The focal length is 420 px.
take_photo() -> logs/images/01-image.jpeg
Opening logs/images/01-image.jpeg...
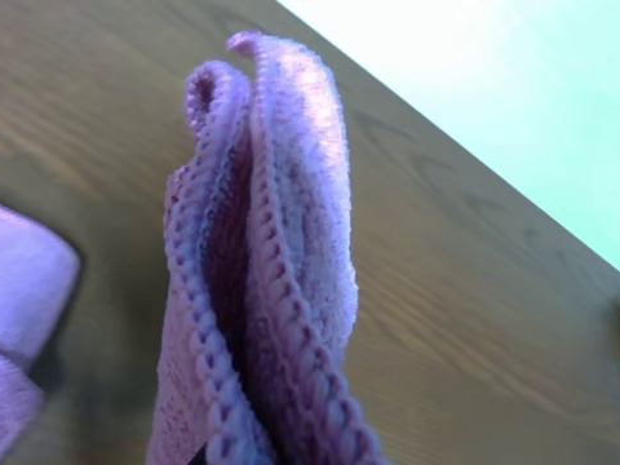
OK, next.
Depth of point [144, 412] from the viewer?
0.230 meters
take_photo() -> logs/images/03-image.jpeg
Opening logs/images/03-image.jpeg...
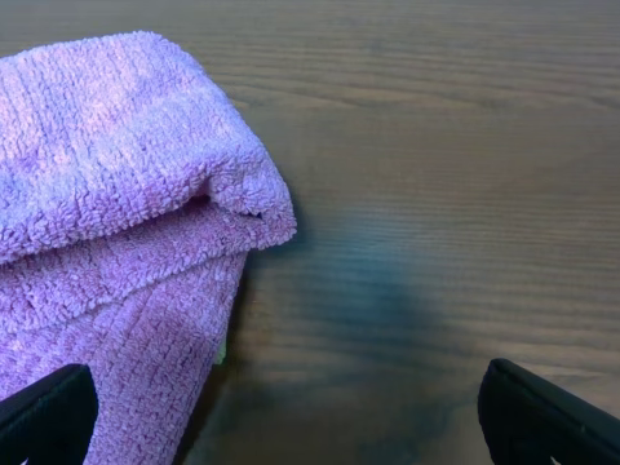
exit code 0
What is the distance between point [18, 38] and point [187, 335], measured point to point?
0.332 meters
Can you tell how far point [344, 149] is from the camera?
0.268 meters
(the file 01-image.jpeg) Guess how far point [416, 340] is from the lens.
0.399 meters
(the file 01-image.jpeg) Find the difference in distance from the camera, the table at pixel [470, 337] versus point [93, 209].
0.194 meters
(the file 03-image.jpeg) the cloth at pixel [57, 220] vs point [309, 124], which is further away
point [309, 124]
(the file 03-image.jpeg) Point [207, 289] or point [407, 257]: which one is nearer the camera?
point [207, 289]
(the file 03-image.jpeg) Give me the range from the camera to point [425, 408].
0.183 meters
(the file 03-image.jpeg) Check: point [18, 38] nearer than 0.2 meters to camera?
no
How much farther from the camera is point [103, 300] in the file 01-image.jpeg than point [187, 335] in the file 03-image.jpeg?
0.082 meters
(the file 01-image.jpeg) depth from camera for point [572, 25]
0.515 meters
